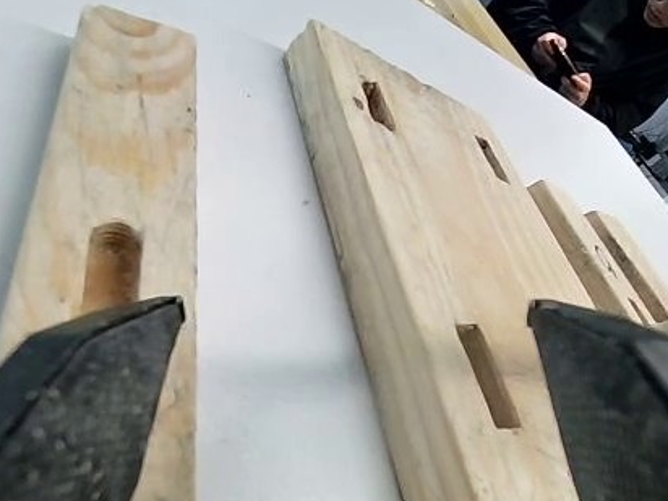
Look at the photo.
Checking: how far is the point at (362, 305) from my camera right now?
17.3 cm
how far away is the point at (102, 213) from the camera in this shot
12.2 cm
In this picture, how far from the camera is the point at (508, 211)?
24.6 cm
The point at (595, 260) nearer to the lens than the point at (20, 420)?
No
